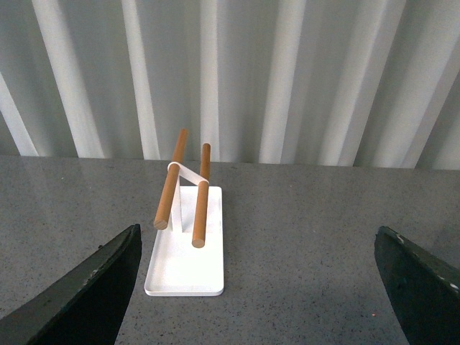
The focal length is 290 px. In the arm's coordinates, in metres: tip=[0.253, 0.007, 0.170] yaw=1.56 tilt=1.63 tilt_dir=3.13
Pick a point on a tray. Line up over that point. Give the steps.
Tray: at (185, 270)
Spot straight below the gripper: below the image
Gap right in the image ≈ -0.066 m
Gap up in the image ≈ 0.231 m
Image right, in the arm's axes = (cos(yaw), sin(yaw)) = (cos(1.56), sin(1.56)) = (0.011, 1.000)
Image up, in the arm's axes = (-sin(yaw), cos(yaw)) = (-1.000, 0.011)
Move = gap right * image right + gap up * image up = -0.066 * (0.011, 1.000) + 0.231 * (-1.000, 0.011) = (-0.232, -0.063) m
Target = tip + move = (0.253, 0.007) + (-0.232, -0.063) = (0.021, -0.056) m
Distance to move = sqrt((-0.232)^2 + (-0.063)^2) = 0.240 m
Lined up before the move (within 0.02 m)? 0.240 >= 0.02, so no
